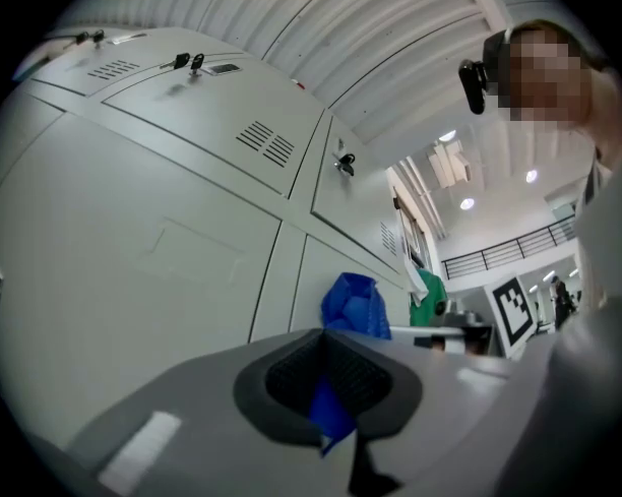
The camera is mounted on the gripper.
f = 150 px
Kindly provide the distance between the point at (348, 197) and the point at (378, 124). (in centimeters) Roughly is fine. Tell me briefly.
I'd say 147 cm.
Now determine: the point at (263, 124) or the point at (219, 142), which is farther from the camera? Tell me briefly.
I think the point at (263, 124).
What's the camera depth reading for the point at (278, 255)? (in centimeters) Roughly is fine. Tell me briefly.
14 cm from the camera.
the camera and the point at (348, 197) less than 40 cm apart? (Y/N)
Y.
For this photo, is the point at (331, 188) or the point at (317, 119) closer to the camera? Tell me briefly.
I'd say the point at (331, 188).
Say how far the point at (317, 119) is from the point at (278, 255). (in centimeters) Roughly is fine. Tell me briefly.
approx 35 cm
